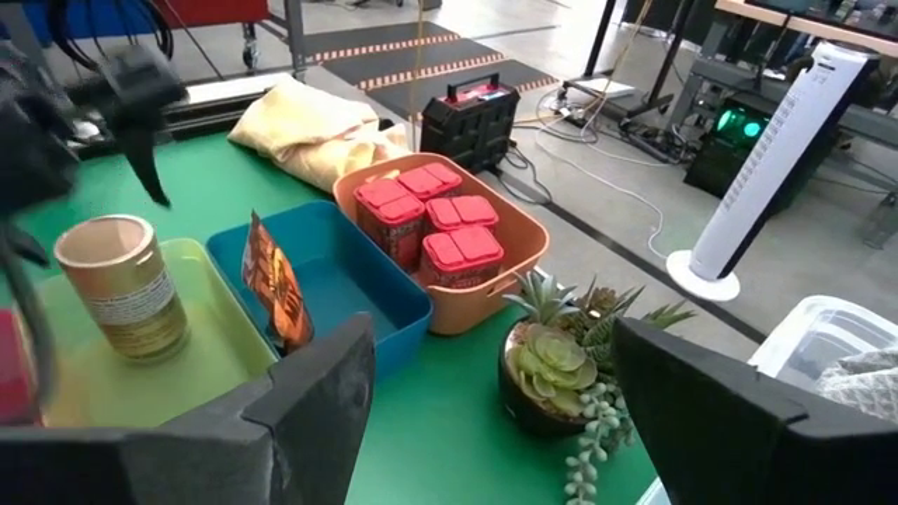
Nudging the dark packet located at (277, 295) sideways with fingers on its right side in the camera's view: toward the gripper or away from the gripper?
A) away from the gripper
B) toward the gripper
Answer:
A)
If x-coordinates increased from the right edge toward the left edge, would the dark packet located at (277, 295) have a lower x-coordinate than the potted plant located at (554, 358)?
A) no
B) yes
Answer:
A)
